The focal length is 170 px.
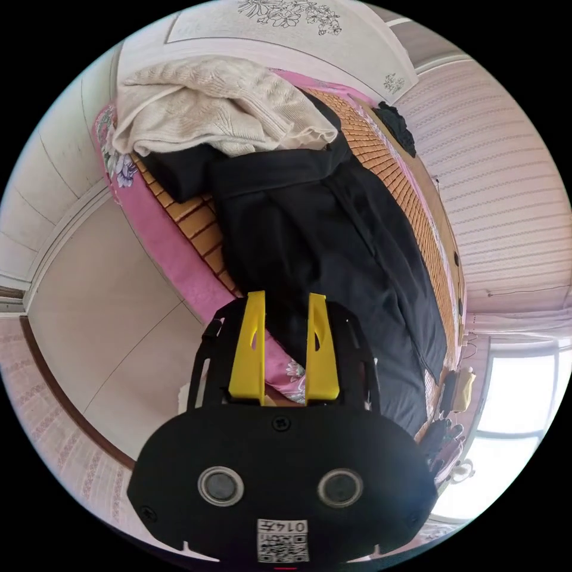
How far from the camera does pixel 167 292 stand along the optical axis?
1.958ft

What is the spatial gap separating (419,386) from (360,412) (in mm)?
589

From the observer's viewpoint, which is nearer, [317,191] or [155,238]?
[155,238]

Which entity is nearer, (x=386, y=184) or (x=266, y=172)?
(x=266, y=172)

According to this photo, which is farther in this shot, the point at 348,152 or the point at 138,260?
the point at 138,260

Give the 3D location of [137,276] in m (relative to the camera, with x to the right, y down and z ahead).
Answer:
(-0.629, -0.065, 0.531)

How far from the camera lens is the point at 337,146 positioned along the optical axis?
236 mm

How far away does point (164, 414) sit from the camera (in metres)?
0.531

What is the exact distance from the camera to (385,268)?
28.0 cm

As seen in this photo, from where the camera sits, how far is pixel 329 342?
0.270 feet

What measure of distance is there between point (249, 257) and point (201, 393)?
142 mm

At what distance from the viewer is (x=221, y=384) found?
6.2cm

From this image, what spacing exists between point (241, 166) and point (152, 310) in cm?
69.0

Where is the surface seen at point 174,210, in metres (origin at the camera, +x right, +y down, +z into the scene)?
(-0.130, -0.093, 0.154)

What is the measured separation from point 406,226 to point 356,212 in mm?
194

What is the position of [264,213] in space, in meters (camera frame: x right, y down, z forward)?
(-0.027, -0.091, 0.181)

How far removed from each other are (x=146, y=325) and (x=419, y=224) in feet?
3.952

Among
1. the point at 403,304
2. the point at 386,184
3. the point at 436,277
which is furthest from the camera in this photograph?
the point at 436,277

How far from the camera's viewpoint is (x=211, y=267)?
7.00 inches

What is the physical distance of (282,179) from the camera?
0.190m

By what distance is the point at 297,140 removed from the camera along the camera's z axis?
18.9 cm

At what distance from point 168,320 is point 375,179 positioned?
2.801 feet

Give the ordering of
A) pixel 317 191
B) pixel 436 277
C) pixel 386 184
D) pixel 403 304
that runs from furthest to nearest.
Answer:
1. pixel 436 277
2. pixel 386 184
3. pixel 403 304
4. pixel 317 191
